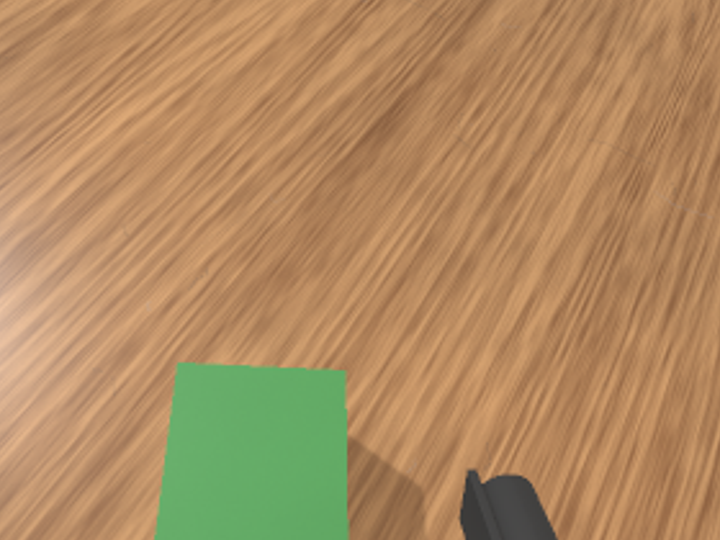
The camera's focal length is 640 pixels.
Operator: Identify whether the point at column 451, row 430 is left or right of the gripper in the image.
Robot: right
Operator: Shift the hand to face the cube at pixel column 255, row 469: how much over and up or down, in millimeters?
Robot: right: 5 and up: 9
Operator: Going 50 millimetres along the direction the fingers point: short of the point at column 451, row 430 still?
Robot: no
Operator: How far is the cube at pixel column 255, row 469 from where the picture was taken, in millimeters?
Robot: 104
